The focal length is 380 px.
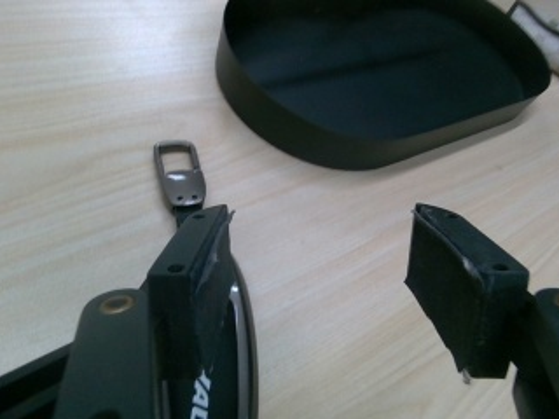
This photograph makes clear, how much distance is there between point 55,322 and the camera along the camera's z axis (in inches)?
5.67

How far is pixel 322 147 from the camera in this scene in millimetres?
209

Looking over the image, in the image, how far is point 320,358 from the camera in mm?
164

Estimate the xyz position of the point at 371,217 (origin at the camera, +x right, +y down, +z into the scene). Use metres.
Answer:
(0.052, 0.004, 0.213)

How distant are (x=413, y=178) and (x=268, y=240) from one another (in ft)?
0.361

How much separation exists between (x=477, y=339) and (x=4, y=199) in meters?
0.182

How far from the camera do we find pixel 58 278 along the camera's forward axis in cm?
15.2

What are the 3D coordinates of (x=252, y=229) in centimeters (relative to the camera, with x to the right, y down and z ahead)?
(-1.3, 1.0, 18.8)

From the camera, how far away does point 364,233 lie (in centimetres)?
20.6

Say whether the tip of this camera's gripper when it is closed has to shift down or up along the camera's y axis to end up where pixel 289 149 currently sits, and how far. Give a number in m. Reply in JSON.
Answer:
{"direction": "up", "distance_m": 0.042}

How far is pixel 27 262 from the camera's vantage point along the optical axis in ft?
0.498

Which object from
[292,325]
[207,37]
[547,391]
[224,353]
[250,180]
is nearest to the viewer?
[547,391]

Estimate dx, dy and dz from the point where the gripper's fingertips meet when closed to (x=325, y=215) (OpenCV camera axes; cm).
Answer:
(1.4, -0.4, 9.2)

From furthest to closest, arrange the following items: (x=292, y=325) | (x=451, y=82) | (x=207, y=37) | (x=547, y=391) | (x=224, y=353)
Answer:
1. (x=451, y=82)
2. (x=207, y=37)
3. (x=292, y=325)
4. (x=224, y=353)
5. (x=547, y=391)

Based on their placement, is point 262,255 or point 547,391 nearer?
point 547,391

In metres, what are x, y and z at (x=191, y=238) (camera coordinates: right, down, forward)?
(-0.020, 0.006, 0.085)

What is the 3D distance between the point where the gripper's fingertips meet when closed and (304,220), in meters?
0.086

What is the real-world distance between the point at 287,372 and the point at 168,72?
0.590 feet

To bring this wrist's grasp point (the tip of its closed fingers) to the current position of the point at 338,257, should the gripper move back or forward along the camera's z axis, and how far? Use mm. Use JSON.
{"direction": "forward", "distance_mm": 80}

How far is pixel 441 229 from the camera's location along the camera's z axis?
0.285 feet

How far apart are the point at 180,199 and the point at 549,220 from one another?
0.246 m

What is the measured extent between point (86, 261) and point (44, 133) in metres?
0.071

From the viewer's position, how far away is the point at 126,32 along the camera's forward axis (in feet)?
0.774

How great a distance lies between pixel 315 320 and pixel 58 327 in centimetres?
10.4

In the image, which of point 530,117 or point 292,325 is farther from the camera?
point 530,117

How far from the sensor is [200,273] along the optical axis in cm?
7.6

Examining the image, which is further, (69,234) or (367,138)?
(367,138)
